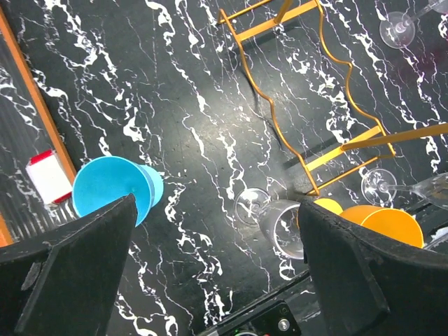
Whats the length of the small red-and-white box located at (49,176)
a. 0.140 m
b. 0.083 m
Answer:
b
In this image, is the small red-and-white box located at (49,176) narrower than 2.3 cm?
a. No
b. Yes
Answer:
a
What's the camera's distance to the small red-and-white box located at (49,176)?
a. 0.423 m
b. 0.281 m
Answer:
a
